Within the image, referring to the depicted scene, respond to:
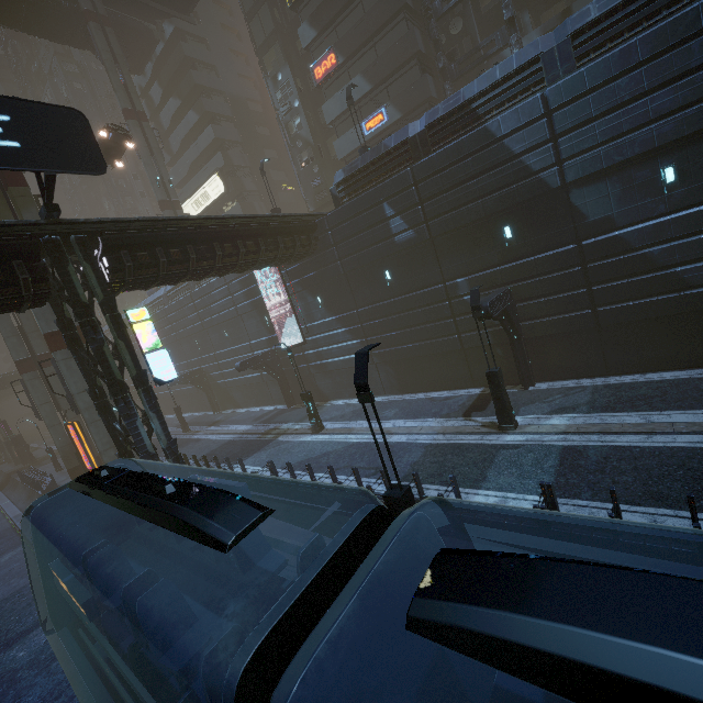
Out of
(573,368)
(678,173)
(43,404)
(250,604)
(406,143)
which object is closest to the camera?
(250,604)

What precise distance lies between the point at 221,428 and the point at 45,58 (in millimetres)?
76762

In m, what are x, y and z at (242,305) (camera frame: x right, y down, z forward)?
(-8.95, -3.73, 28.80)

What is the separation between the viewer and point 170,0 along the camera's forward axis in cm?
3297

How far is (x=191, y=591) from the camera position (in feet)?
18.6

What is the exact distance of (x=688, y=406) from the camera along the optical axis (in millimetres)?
11430

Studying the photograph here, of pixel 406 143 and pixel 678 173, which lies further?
pixel 406 143

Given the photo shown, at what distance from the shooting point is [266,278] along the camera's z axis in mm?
26359

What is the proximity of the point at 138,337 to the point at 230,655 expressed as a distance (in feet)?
43.6

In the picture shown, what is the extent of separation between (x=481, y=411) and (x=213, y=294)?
961 inches

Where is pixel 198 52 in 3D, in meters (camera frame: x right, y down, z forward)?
(-17.81, -34.78, 40.84)

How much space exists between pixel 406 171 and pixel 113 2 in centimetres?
3987

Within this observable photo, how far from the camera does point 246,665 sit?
229 centimetres

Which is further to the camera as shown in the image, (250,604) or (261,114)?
(261,114)

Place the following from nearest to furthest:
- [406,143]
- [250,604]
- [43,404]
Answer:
[250,604]
[406,143]
[43,404]

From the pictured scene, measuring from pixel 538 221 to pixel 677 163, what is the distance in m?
4.47

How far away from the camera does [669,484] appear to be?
865 cm

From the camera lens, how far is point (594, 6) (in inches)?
497

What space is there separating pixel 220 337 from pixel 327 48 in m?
25.3

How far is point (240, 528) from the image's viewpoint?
3381 millimetres

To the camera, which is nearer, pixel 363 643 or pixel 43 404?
pixel 363 643

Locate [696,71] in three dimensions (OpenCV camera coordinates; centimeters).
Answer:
(1113, -900, 1132)

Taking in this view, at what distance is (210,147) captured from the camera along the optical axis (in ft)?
140
